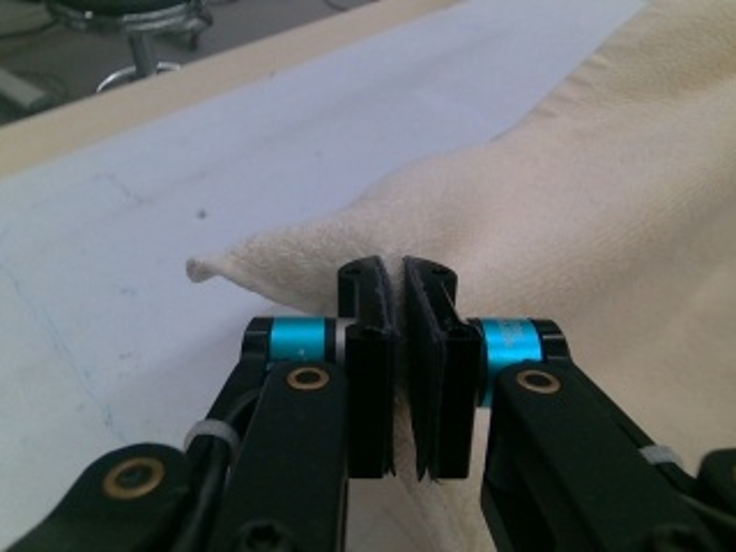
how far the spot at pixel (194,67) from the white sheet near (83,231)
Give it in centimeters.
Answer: My estimate is 19.7cm.
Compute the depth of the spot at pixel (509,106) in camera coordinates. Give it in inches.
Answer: Depth: 14.5in.
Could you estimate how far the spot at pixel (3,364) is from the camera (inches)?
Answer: Roughly 7.8in from the viewpoint.
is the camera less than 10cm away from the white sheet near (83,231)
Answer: No.
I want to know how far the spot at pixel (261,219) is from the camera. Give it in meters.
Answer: About 0.267m from the camera.
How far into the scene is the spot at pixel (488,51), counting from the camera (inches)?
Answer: About 16.7in.
